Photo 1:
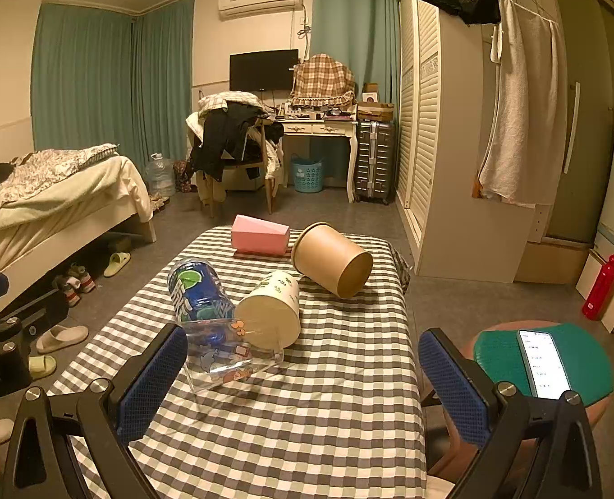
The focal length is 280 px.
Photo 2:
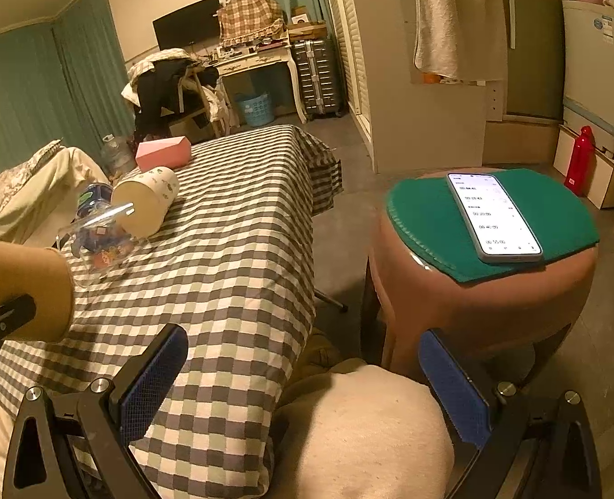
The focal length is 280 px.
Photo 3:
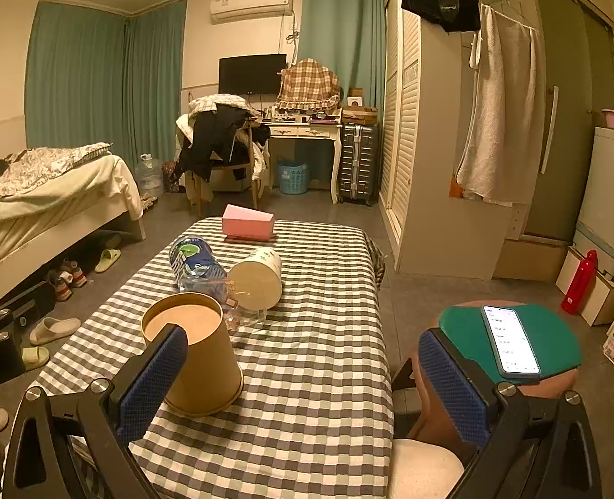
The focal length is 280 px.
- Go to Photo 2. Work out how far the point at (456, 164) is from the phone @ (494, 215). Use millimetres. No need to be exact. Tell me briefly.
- Just about 1196 millimeters.
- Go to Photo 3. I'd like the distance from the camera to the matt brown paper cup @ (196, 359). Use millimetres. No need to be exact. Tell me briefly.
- Around 188 millimeters.
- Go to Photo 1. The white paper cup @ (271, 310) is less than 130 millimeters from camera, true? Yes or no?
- no
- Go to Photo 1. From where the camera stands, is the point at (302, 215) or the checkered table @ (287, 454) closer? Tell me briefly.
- Going with the checkered table @ (287, 454).
